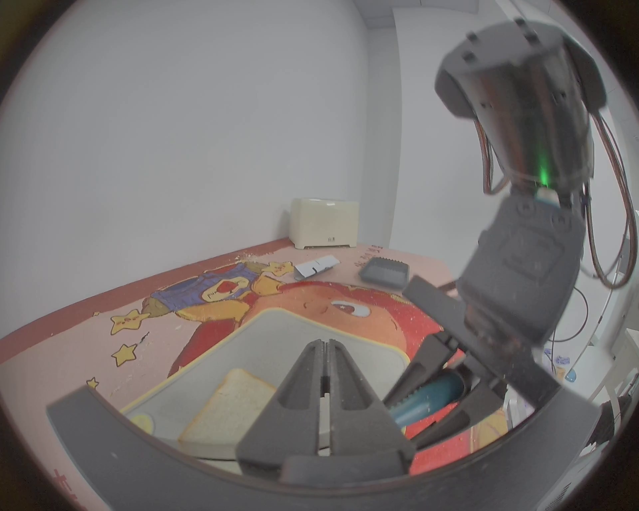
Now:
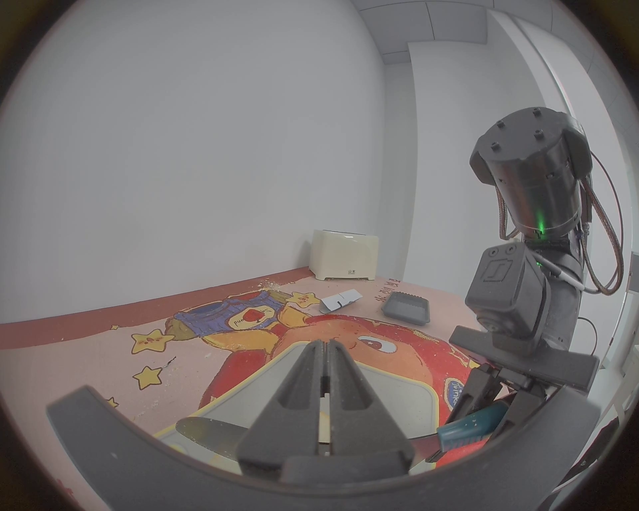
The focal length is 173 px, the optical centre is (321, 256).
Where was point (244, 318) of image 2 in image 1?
[217, 290]
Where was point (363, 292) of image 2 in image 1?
[341, 258]
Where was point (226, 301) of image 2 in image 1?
[202, 276]
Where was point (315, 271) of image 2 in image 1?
[294, 241]
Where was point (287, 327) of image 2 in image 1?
[258, 295]
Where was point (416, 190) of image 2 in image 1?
[401, 157]
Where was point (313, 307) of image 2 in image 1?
[288, 275]
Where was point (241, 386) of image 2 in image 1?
[208, 354]
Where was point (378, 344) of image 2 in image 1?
[351, 308]
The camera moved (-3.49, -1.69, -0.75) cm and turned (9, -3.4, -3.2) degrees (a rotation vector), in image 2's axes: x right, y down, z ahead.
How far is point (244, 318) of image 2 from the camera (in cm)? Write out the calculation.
Same point in image 1: (217, 290)
Lens distortion: too large to triangulate
Depth ≈ 28.2 cm
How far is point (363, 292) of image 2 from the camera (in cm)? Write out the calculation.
Same point in image 1: (341, 258)
Lens distortion: small
Corrected for the turn = (341, 258) rotated by (-9, 3.4, 3.2) degrees = (351, 287)
Disparity in x = 351 - 363 = -12 px
Pixels from centre = 351 - 321 = 30 px
Depth = (focal length · move right - pixels from centre · move ahead) / disparity = (173 · (-3.49) - 30 · (-0.75)) / (-12) = (-603.77 - (-22.5)) / (-12) = -581.27 / (-12) = 48.4 cm
